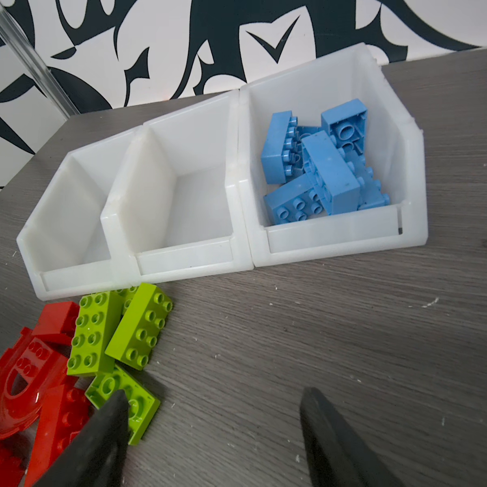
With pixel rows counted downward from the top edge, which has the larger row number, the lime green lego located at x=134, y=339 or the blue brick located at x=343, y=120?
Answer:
The lime green lego
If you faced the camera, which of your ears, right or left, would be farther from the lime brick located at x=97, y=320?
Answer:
Left
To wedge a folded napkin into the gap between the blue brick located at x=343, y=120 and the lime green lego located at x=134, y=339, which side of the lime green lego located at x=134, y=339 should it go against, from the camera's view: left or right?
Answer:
Right
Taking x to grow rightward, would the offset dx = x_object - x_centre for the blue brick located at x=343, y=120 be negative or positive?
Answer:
Positive
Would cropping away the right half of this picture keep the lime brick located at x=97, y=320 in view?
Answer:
Yes
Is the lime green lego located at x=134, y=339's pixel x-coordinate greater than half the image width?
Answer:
No
